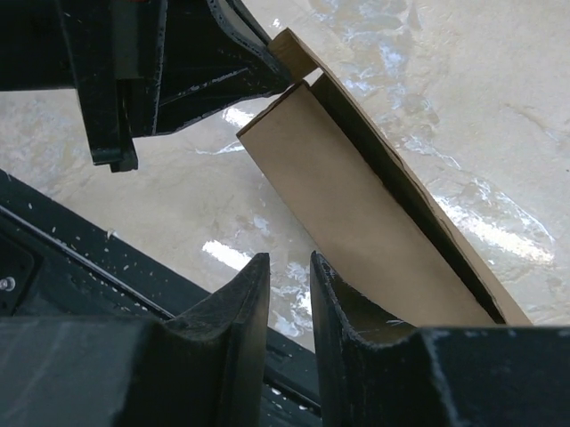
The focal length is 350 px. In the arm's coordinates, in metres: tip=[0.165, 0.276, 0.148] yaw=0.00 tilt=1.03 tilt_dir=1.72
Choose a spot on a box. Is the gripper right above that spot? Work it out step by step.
Box: pixel (356, 213)
Spot straight below the gripper: (329, 263)
Error right in the image ≈ 0.027 m
Error up in the image ≈ 0.026 m
Image right, in the arm's axes = (cos(yaw), sin(yaw)) = (cos(0.00), sin(0.00)) = (1.000, 0.000)
Image up, in the arm's axes = (-sin(yaw), cos(yaw)) = (0.000, 1.000)
Move = error right × image right + error up × image up = 0.027 × (1.000, 0.000) + 0.026 × (0.000, 1.000) = (0.027, 0.026) m
Target = tip + move = (0.165, 0.276) + (0.027, 0.026) = (0.192, 0.302) m
Length of the move = √(0.027² + 0.026²) = 0.037 m
Lined up (within 0.02 m)? 0.037 ≥ 0.02, so no
